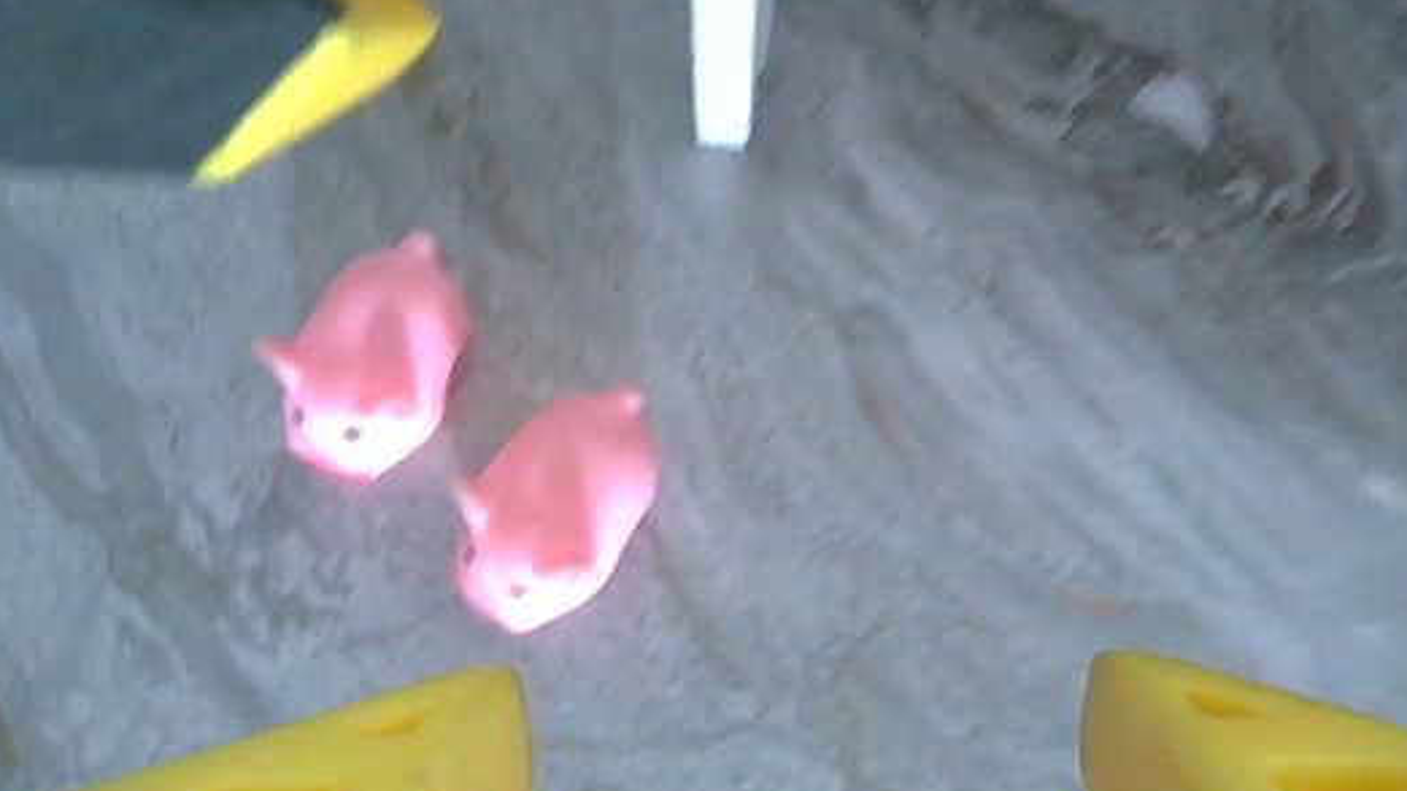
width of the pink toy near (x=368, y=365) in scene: 0.044 meters
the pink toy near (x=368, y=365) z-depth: 0.203 meters
